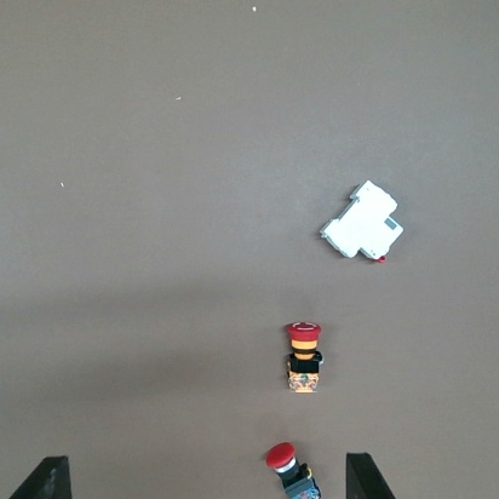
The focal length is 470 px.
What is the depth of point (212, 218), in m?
0.546
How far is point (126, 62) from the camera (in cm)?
52.6
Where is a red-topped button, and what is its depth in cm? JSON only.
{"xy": [302, 332], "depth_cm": 53.3}
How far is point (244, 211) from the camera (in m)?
0.544
